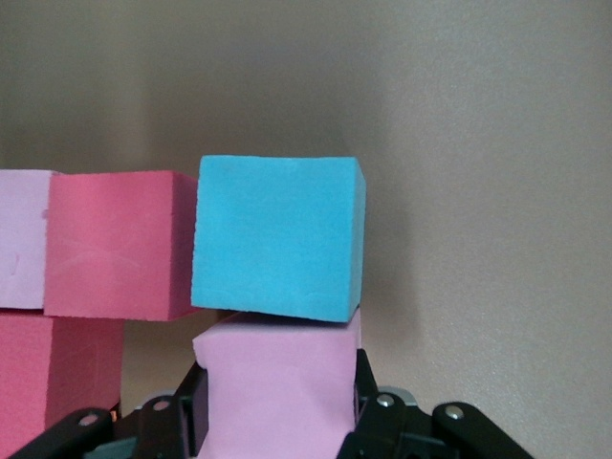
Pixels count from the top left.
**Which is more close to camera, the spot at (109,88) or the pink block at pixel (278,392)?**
pink block at pixel (278,392)

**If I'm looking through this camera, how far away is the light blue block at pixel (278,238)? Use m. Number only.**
0.14

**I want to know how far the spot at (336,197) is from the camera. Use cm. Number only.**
13

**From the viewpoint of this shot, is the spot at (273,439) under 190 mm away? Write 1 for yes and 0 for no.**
1

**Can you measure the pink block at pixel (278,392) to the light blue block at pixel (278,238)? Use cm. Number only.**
5

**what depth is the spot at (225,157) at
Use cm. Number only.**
14

